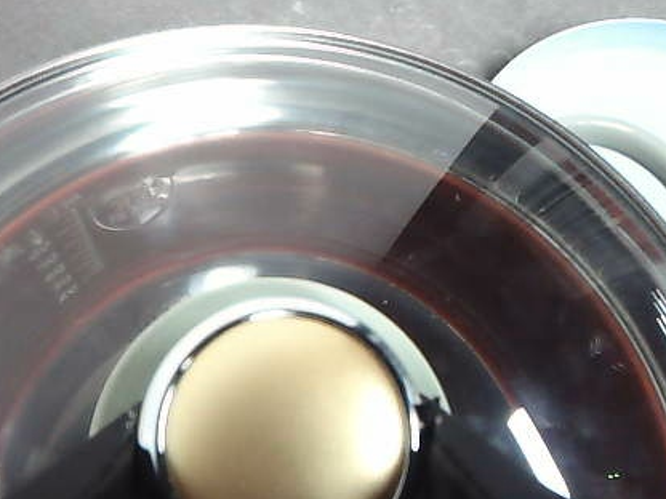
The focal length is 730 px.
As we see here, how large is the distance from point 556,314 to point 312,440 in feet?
0.418

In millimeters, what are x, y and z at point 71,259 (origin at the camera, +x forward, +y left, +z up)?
(213, 78, -3)

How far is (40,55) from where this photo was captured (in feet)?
1.225

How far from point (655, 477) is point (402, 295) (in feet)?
0.284

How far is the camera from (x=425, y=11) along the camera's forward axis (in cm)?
41.0

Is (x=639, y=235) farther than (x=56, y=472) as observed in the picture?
Yes

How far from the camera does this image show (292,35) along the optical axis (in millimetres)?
216

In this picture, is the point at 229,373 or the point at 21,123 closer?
the point at 229,373

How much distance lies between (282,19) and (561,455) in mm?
274

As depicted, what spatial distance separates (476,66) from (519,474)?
32.8 cm

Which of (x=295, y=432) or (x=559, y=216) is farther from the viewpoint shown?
(x=559, y=216)

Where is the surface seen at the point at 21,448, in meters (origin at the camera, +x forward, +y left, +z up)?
(0.209, 0.092, -0.059)

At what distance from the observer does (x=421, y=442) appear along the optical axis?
4.69 inches

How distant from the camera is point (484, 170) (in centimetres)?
21.8

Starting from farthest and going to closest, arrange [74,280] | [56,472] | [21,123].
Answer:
[74,280] → [21,123] → [56,472]

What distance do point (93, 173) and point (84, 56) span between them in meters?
0.033

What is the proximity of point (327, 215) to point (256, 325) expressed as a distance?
0.120m

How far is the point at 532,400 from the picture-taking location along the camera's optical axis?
0.737ft

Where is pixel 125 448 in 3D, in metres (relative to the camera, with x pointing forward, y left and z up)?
(0.109, 0.032, -0.031)

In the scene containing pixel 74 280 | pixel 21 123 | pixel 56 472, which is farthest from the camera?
pixel 74 280

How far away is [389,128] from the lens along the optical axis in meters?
0.219

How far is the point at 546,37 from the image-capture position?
1.346 feet

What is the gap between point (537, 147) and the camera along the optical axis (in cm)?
21.3
